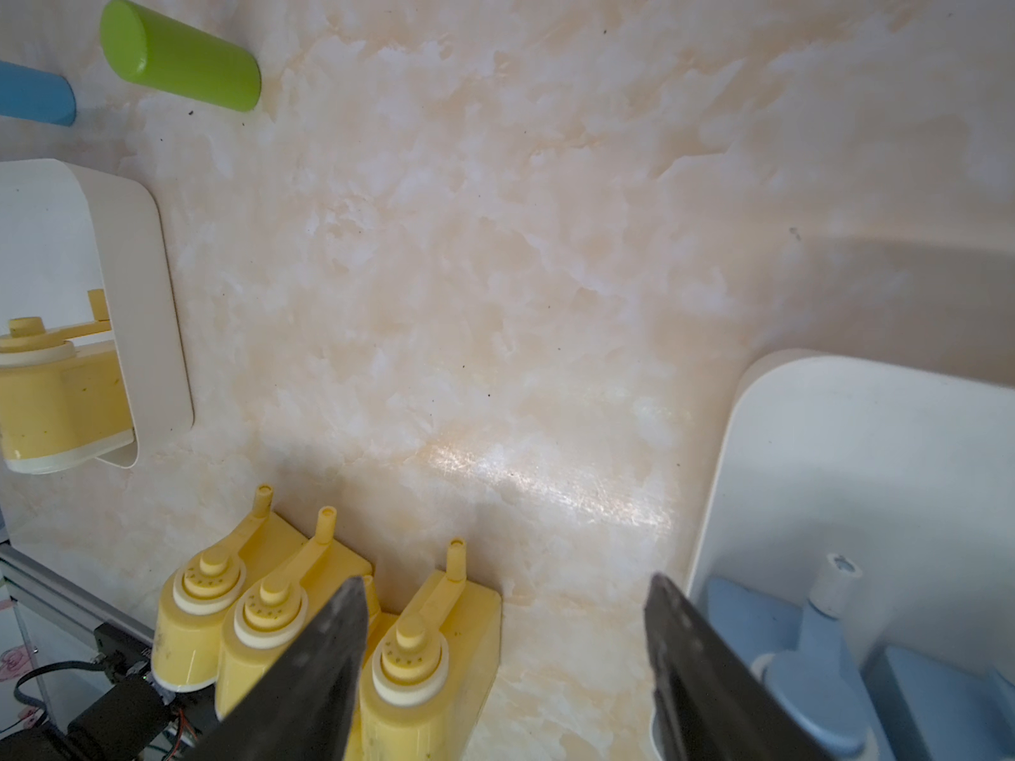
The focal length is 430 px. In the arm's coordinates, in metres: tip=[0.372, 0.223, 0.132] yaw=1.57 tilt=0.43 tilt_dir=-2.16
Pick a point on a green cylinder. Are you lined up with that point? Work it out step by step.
Green cylinder: pixel (166, 56)
Where the gripper would land: (597, 422)
Offset right in the image ≈ -0.189 m
Offset up in the image ≈ 0.152 m
Image right, in the arm's axes = (cos(yaw), sin(yaw)) = (cos(1.57), sin(1.57)) = (0.001, 1.000)
Image up, in the arm's axes = (-sin(yaw), cos(yaw)) = (-1.000, 0.001)
Move = offset right * image right + offset up * image up = -0.189 * (0.001, 1.000) + 0.152 * (-1.000, 0.001) = (-0.152, -0.189) m
Goal = tip + move = (0.372, 0.223) + (-0.152, -0.189) = (0.220, 0.034) m
Distance to move = sqrt((-0.152)^2 + (-0.189)^2) = 0.243 m
Lined up (within 0.02 m)? 0.243 >= 0.02, so no
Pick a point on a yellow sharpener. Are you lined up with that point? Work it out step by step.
Yellow sharpener: pixel (209, 582)
Where the gripper would land: (597, 422)
Offset right in the image ≈ -0.201 m
Offset up in the image ≈ -0.094 m
Image right, in the arm's axes = (cos(yaw), sin(yaw)) = (cos(1.57), sin(1.57)) = (0.001, 1.000)
Image up, in the arm's axes = (-sin(yaw), cos(yaw)) = (-1.000, 0.001)
Move = offset right * image right + offset up * image up = -0.201 * (0.001, 1.000) + (-0.094) * (-1.000, 0.001) = (0.094, -0.201) m
Goal = tip + move = (0.372, 0.223) + (0.094, -0.201) = (0.466, 0.022) m
Distance to move = sqrt(0.094^2 + (-0.201)^2) = 0.222 m
Lined up (within 0.02 m)? 0.222 >= 0.02, so no
